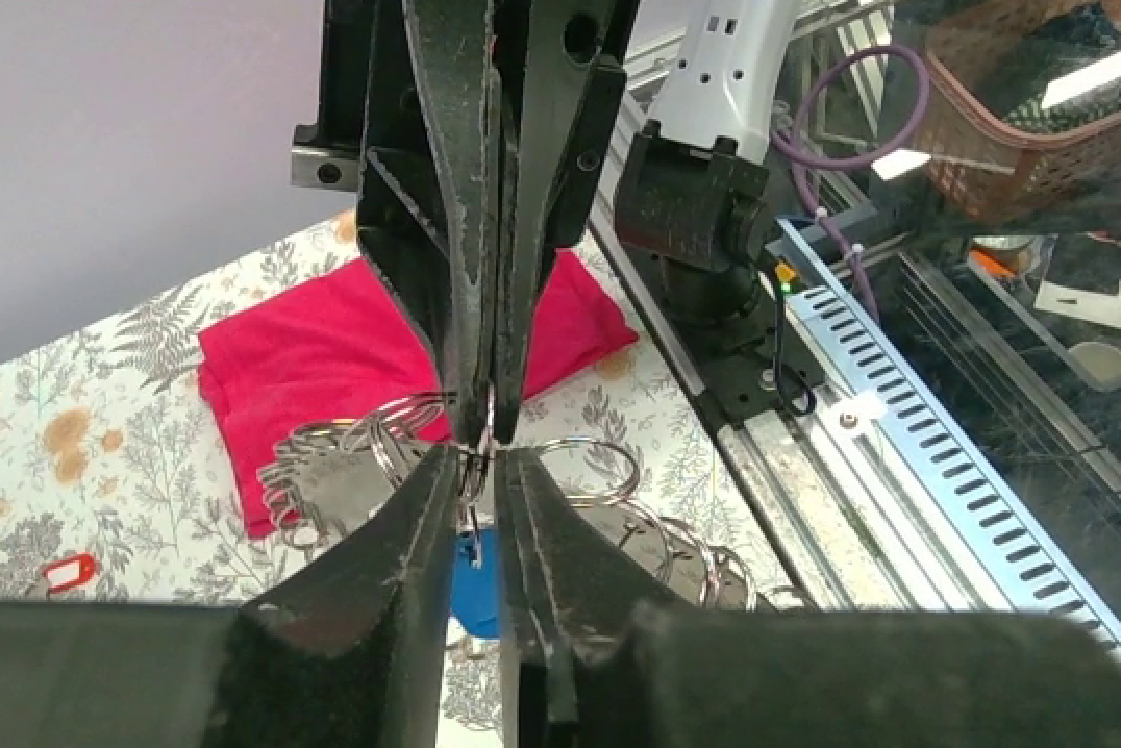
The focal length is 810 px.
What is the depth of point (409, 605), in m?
0.077
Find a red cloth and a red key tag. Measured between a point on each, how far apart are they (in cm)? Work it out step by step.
Red cloth: pixel (326, 351), depth ~ 63.7 cm
Red key tag: pixel (71, 571), depth ~ 60.4 cm
Offset across the image ~ 24.9 cm
Depth offset = 63.7 - 60.4 = 3.3 cm
Distance = sqrt(offset across the image**2 + depth offset**2) = sqrt(24.9**2 + 3.3**2) = 25.1 cm
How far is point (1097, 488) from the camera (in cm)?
44.8
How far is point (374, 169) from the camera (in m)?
0.191
